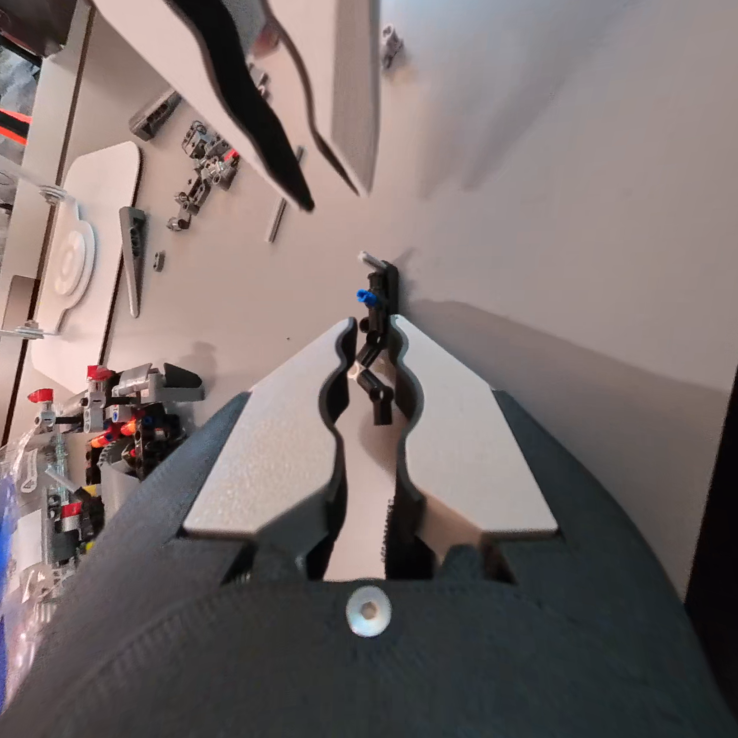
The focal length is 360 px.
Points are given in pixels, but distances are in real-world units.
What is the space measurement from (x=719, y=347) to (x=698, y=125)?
68 millimetres

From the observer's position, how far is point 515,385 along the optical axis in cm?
13.1

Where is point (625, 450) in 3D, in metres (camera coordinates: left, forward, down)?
(-0.079, 0.112, 0.024)

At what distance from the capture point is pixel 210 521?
0.07 metres

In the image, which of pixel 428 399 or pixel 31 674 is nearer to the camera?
pixel 31 674

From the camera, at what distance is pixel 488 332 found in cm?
13.8

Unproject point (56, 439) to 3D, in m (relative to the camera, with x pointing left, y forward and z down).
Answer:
(0.280, 0.332, 0.061)

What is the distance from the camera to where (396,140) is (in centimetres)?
16.7

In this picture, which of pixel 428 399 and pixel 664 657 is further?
pixel 428 399

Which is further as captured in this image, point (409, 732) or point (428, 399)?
point (428, 399)

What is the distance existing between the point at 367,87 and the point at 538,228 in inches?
3.06

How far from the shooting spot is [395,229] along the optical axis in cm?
16.4

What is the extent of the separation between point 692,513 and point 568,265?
0.08 m

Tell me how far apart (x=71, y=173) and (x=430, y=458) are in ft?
1.66

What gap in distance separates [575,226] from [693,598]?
0.382 ft

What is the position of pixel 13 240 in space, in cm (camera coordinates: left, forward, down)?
(48.4, 49.5, -17.7)

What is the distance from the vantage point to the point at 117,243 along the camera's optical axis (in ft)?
1.02

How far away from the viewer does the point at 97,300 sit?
0.32m

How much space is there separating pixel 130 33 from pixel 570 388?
157 mm

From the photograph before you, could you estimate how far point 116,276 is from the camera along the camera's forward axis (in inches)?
12.32

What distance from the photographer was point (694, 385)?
0.10 meters
